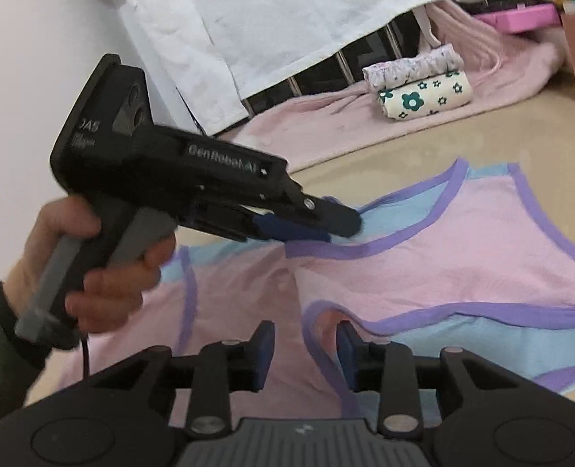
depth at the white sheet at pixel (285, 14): 60.9 centimeters
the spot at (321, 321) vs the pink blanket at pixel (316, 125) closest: The spot at (321, 321)
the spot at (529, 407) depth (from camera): 4.8 centimeters
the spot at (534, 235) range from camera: 17.9 centimeters
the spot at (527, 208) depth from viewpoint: 20.1 centimeters
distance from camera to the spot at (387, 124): 46.8 centimeters
